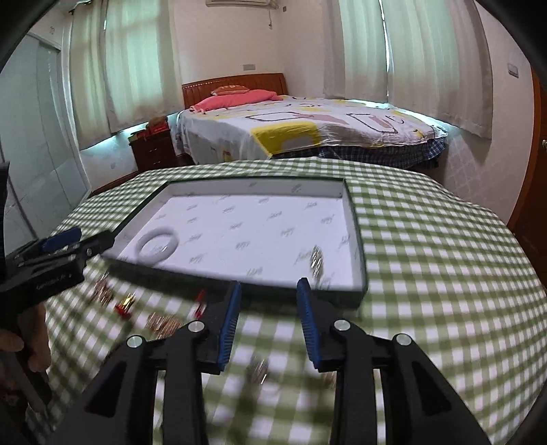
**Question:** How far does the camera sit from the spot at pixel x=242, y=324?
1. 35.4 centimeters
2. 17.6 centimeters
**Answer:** 2

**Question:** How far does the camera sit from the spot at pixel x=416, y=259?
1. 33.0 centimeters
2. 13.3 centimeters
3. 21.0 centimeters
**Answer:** 3

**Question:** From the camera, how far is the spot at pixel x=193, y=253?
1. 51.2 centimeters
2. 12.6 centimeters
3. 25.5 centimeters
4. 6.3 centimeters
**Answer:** 3

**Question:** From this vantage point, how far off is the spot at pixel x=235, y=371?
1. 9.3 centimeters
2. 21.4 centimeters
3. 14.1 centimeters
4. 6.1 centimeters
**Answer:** 3

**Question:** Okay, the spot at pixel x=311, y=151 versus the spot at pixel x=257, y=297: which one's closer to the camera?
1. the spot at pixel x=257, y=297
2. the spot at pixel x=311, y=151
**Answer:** 1

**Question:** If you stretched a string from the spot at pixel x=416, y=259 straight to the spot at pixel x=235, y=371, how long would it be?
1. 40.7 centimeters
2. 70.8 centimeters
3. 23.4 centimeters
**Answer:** 3

